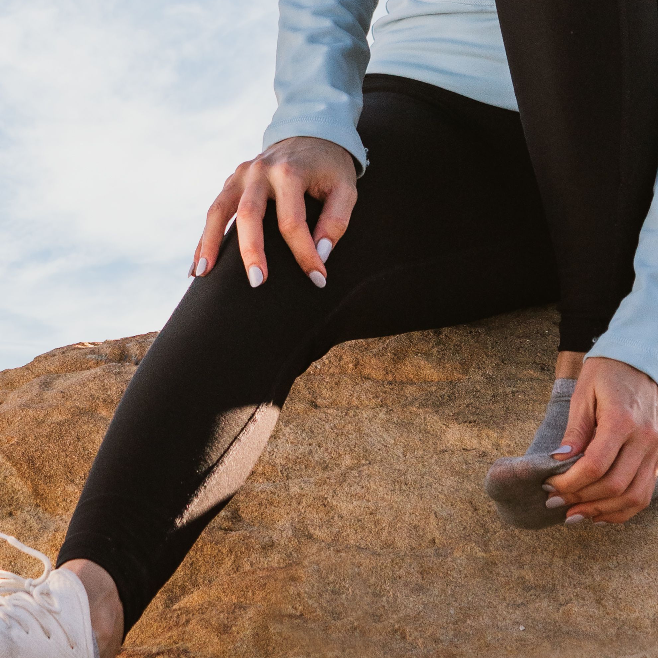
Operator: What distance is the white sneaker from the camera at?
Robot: 1.4 m.
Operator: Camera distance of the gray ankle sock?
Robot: 1.6 m.
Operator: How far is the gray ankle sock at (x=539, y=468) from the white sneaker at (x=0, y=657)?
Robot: 0.6 m.
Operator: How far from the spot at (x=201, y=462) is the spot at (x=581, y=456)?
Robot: 0.4 m.
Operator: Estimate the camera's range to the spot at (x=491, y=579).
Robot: 1.8 m.
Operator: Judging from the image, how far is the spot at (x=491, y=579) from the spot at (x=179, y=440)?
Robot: 0.4 m.
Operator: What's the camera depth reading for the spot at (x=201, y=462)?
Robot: 1.6 m.
